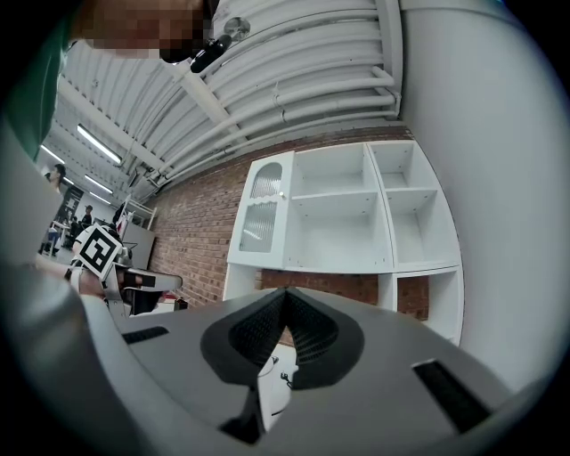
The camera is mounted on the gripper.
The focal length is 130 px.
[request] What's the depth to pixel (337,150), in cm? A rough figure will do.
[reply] 69
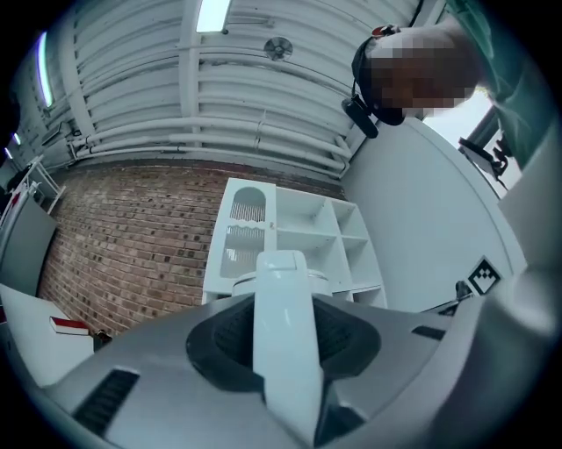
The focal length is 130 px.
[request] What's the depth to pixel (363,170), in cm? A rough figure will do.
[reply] 136
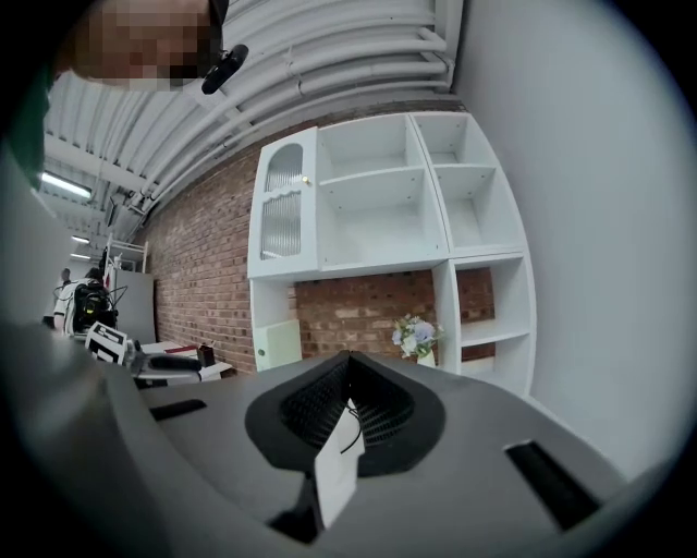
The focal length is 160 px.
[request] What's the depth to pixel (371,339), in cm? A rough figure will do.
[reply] 78
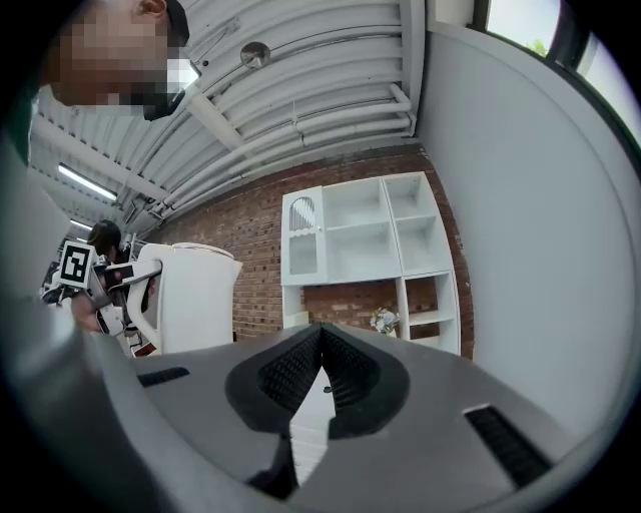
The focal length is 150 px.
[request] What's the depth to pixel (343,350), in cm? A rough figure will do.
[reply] 8
